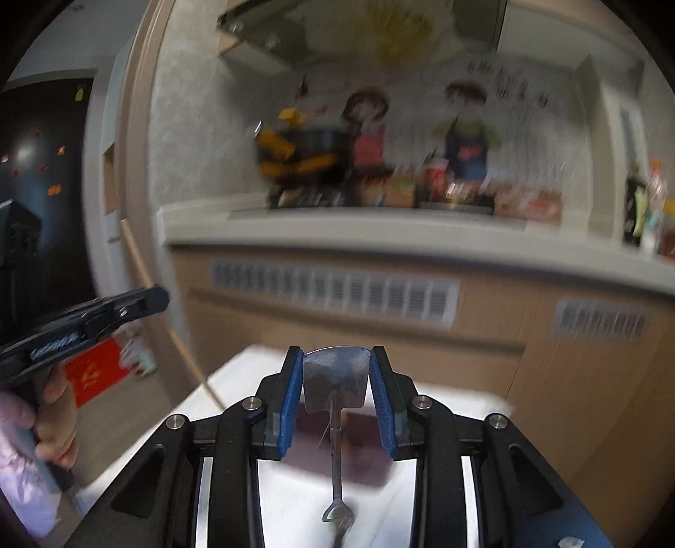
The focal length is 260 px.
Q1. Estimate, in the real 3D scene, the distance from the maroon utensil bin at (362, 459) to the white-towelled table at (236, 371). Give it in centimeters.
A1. 37.3cm

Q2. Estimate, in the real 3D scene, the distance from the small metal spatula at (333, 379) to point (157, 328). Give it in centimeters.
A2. 79.2cm

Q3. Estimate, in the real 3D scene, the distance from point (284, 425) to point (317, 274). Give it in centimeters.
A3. 44.3cm

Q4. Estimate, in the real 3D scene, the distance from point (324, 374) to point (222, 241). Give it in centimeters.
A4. 52.7cm

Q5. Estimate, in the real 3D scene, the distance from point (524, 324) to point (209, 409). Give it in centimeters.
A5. 60.9cm

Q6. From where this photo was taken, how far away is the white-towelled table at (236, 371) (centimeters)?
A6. 54.0cm

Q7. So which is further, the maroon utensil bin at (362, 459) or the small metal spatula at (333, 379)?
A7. the maroon utensil bin

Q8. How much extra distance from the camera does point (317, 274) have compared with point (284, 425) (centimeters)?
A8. 43.7cm

